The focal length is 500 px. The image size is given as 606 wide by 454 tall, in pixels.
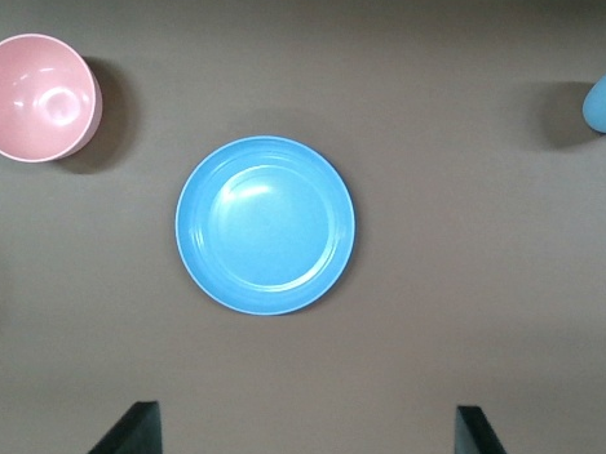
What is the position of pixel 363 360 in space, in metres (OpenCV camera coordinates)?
(0.071, 0.155, 0.573)

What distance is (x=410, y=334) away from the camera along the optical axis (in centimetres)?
56.8

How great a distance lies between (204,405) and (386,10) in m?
0.505

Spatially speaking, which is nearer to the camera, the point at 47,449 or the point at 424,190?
the point at 424,190

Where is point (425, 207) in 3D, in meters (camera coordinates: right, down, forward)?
(0.141, -0.023, 0.566)

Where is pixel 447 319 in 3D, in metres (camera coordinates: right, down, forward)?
(0.167, 0.107, 0.563)

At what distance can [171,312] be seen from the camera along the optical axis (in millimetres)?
595

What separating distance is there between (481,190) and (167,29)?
40.7 centimetres

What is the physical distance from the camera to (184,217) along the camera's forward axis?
0.574 meters

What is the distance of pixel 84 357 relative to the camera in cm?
60.5

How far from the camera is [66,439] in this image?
0.608 metres

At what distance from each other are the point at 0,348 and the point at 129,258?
0.620 feet

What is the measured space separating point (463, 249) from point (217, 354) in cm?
30.9

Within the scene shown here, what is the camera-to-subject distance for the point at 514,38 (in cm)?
55.5

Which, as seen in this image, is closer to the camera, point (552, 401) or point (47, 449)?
point (552, 401)

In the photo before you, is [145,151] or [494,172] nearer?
[494,172]

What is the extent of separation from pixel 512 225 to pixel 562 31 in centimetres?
23.0

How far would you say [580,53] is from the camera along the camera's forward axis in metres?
0.547

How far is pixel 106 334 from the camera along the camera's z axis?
603mm

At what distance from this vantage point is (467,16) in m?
0.560

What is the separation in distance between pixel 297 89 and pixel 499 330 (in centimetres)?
36.3
